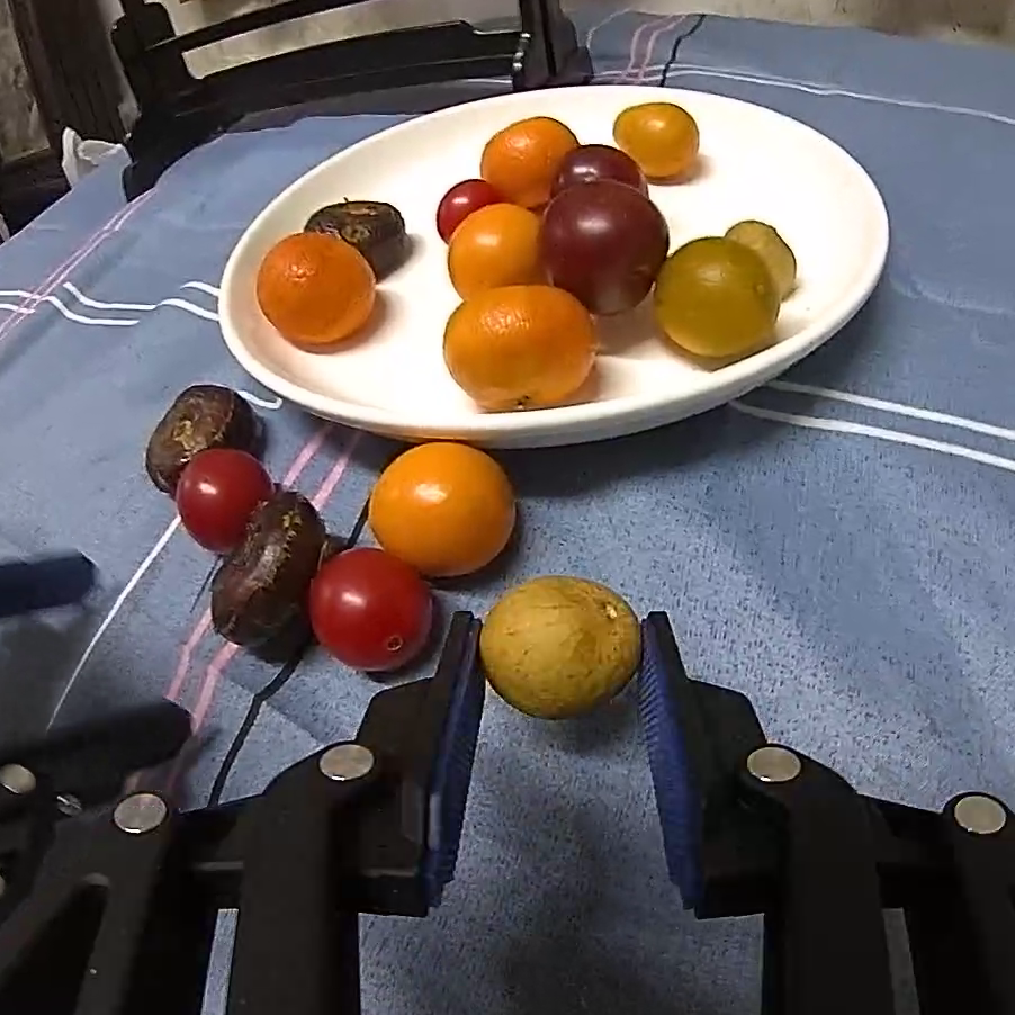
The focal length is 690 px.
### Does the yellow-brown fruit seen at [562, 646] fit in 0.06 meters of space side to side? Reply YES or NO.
YES

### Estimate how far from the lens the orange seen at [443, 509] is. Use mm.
160 millimeters

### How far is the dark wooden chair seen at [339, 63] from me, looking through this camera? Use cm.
41.8 centimeters

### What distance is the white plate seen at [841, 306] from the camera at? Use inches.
7.2 inches

